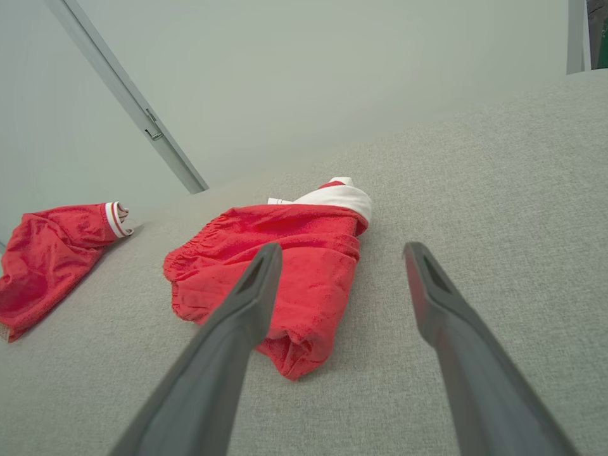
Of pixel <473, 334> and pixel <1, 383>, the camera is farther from pixel <1, 383>.
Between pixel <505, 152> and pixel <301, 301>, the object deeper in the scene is pixel <505, 152>.
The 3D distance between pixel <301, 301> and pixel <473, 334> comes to 129 mm.
